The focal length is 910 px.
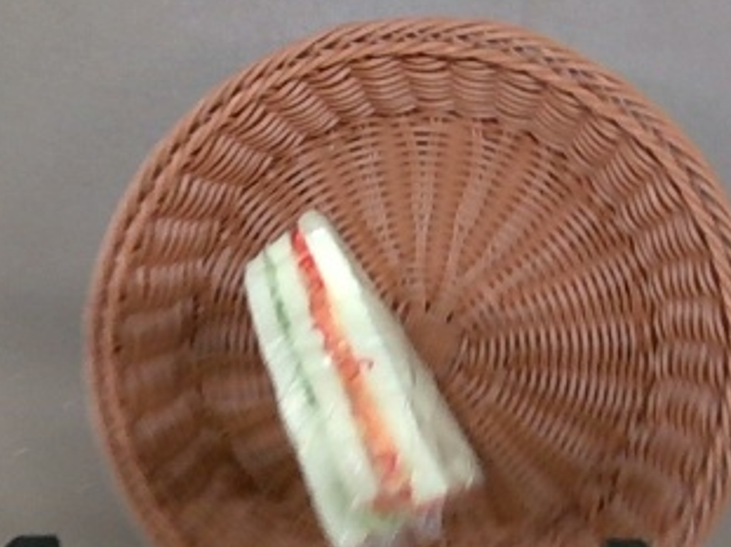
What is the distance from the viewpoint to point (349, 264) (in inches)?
15.38

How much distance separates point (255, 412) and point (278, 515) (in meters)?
0.053

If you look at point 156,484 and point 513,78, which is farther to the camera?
point 156,484

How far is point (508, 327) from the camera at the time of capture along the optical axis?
0.428 m

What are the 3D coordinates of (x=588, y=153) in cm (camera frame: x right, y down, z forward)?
(10.1, -5.4, 40.7)

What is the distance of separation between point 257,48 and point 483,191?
5.04 inches

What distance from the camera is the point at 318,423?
1.157 feet

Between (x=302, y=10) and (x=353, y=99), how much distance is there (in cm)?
5.9

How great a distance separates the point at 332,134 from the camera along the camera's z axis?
42.8 centimetres

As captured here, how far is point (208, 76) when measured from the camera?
0.441 m

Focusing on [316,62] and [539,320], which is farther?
[539,320]

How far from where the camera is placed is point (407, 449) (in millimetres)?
337

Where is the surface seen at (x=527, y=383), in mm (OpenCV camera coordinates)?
(77, 52, 432)

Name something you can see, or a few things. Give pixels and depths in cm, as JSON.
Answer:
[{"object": "basket", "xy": [635, 275], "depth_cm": 42.5}]

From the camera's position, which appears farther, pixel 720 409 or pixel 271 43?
pixel 271 43

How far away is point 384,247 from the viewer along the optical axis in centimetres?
42.7

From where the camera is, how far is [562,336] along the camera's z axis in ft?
1.399

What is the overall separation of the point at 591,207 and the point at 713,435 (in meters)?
0.116
